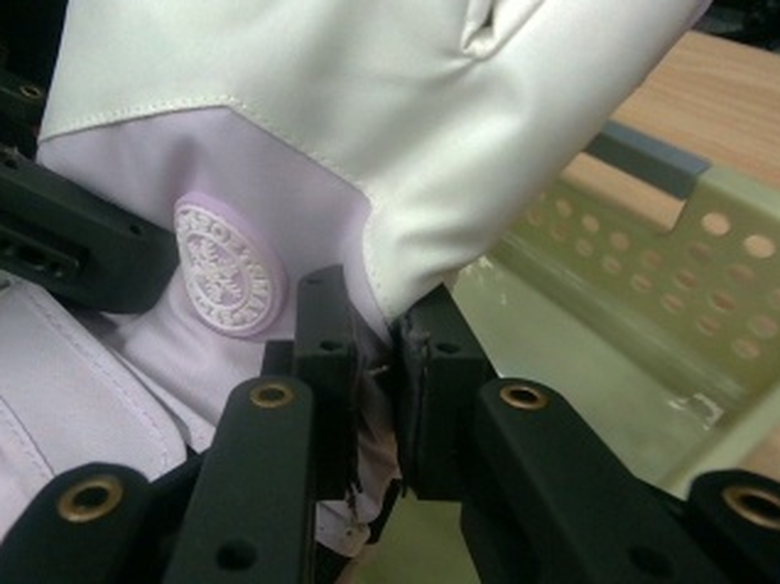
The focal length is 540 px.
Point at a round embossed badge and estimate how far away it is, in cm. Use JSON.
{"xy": [231, 246], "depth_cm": 10.2}
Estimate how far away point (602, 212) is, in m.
0.232
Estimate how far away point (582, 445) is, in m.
0.062
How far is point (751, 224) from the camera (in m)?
0.179
